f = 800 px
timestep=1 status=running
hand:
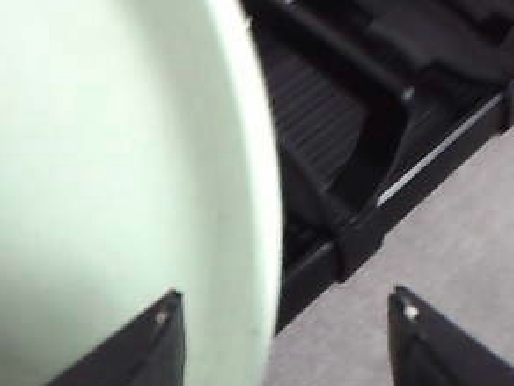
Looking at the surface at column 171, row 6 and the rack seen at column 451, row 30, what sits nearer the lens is the surface at column 171, row 6.
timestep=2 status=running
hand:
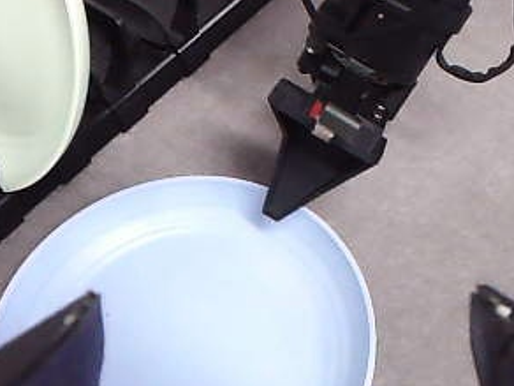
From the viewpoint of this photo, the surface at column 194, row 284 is 17.9 in away.
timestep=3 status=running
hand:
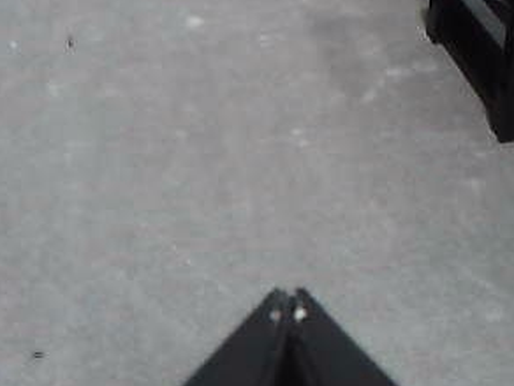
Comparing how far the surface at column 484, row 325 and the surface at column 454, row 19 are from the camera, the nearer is the surface at column 484, row 325.
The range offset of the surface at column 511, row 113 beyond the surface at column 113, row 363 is 3.5 in.
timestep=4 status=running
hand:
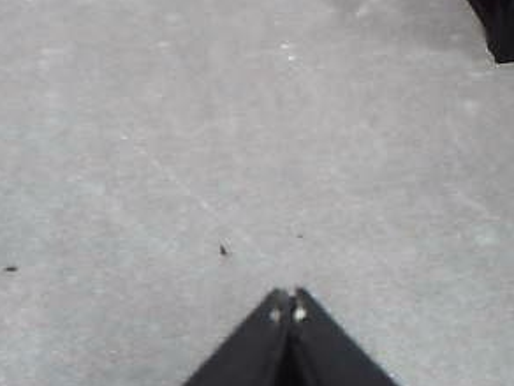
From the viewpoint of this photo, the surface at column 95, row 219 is 11.4 in away.
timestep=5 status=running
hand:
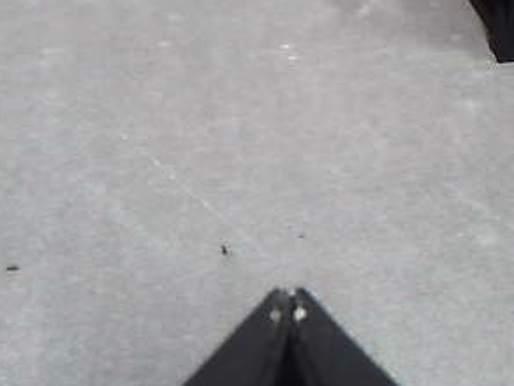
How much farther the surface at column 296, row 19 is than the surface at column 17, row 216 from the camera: 3.8 in.
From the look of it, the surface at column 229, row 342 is 4.3 in from the camera.
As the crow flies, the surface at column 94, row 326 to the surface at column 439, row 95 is 7.0 in.
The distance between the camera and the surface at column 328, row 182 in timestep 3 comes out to 14.2 in.
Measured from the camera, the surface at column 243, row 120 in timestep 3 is 15.8 in away.
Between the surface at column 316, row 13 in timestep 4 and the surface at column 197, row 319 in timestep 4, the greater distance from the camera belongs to the surface at column 316, row 13 in timestep 4.
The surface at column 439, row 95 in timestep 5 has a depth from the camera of 13.5 in.
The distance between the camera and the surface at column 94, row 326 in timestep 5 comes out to 10.1 in.
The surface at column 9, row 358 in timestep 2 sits 4.2 in from the camera.
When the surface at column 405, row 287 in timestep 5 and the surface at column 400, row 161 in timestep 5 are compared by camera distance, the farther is the surface at column 400, row 161 in timestep 5.
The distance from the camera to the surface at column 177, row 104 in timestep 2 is 21.2 in.
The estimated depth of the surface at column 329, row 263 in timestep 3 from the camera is 12.6 in.
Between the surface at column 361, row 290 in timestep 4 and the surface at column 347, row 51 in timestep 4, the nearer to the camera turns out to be the surface at column 361, row 290 in timestep 4.
